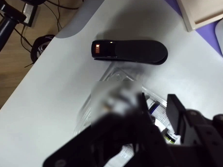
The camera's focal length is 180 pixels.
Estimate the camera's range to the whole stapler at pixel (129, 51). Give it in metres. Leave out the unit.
0.295
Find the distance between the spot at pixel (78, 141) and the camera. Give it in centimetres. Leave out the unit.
9.6
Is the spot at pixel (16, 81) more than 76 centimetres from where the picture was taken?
Yes
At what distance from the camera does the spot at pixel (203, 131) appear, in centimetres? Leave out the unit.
9.5
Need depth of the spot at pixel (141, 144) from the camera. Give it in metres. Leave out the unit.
0.093
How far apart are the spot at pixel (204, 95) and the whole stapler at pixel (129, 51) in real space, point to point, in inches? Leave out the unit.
6.4
